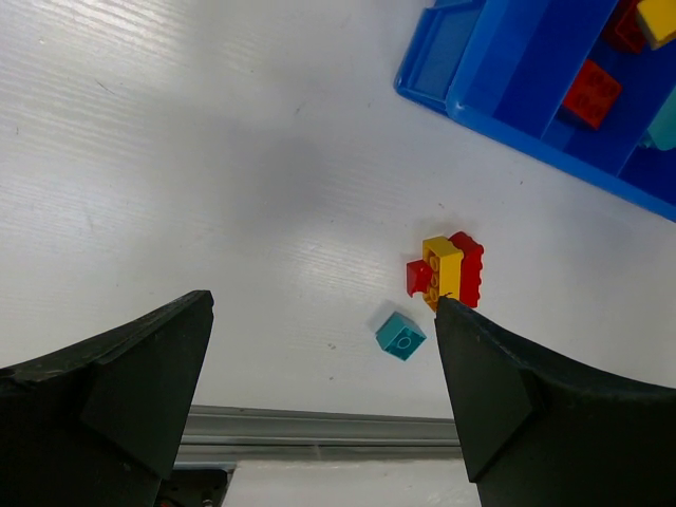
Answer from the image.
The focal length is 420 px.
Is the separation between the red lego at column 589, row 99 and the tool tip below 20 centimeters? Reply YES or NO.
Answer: NO
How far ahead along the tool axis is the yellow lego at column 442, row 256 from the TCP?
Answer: Around 13.3 centimeters to go.
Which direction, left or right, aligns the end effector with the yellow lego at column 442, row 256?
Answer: Hmm, right.
